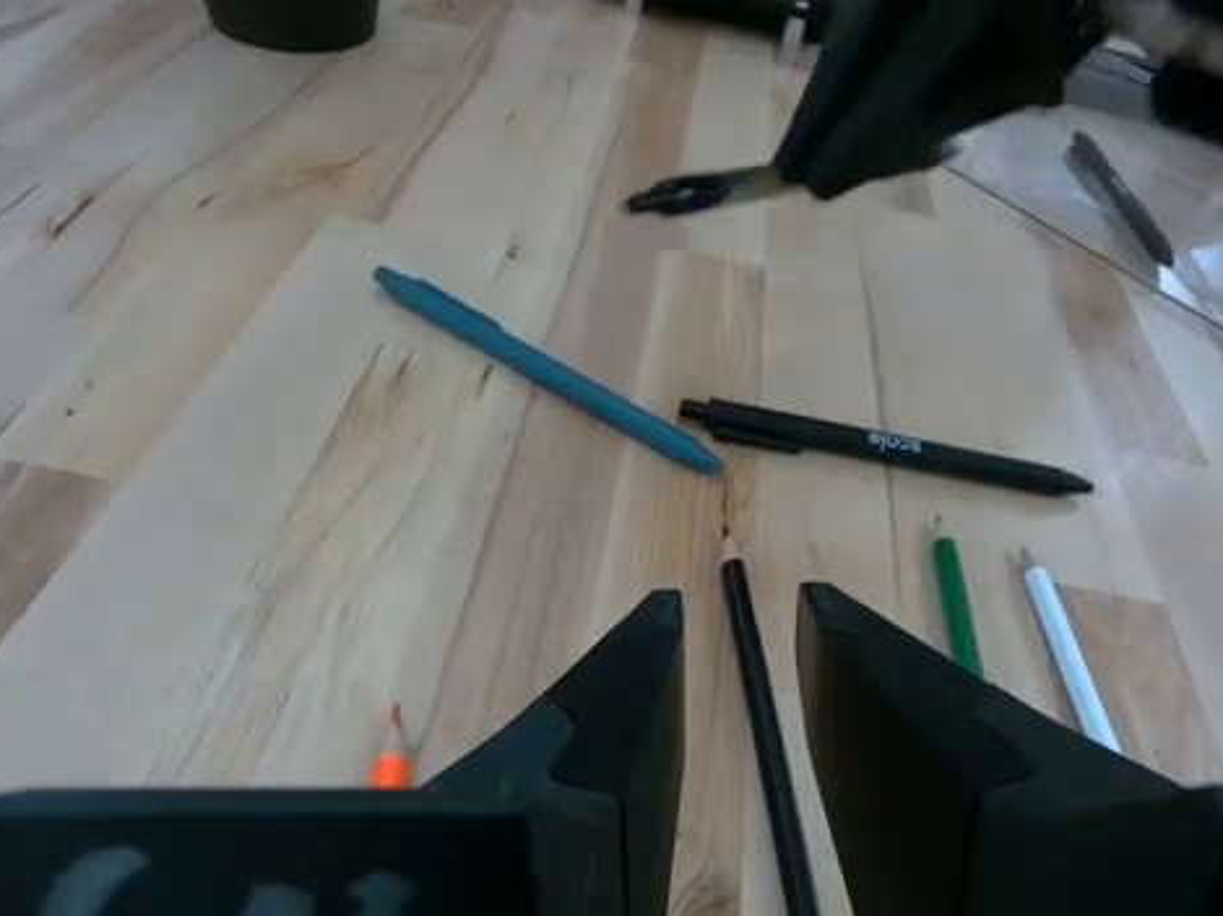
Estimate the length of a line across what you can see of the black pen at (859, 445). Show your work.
Physical size ≈ 14.6 cm
Opposite edges: (679, 413), (1091, 486)
Size in the image = √((1091 - 679)² + (486 - 413)²) = 418 px
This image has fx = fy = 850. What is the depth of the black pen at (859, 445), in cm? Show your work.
Distance from the camera = focal length · physical size / size in the image = 850 · 14.6 / 418 = 29.7 cm
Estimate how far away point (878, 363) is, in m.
0.329
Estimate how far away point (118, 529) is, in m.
0.217
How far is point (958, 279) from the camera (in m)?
0.386
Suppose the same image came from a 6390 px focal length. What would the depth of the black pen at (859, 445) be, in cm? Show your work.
Distance from the camera = focal length · physical size / size in the image = 6390 · 14.6 / 418 = 223.2 cm
